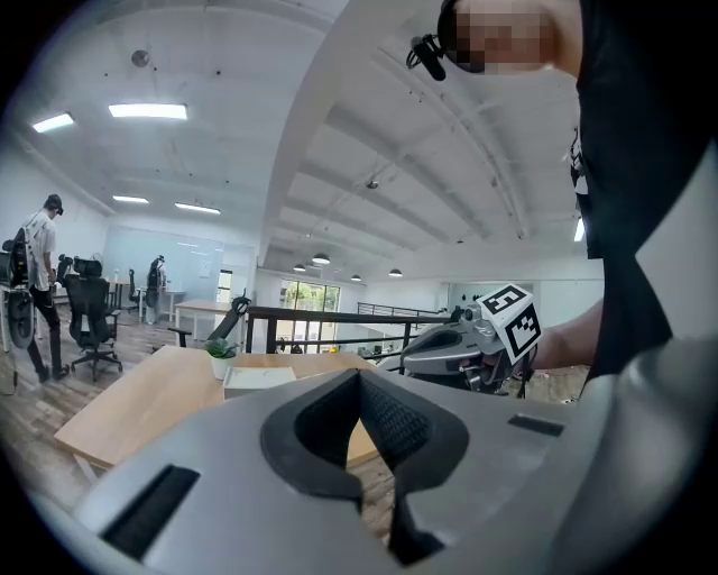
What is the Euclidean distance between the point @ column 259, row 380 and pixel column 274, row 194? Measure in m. about 1.90 meters
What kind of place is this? A bright, open indoor office or workspace.
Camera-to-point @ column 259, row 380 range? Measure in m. about 0.50 meters
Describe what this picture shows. A fisheye view past a grey and black gripper shows a wooden table with a small potted plant in a bright office, with a person in dark clothes holding a similar device on the right and other people in the background.
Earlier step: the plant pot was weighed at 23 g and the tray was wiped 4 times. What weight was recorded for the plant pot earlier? The plant pot was recorded at 23 g.
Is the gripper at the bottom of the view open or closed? It looks partly open.
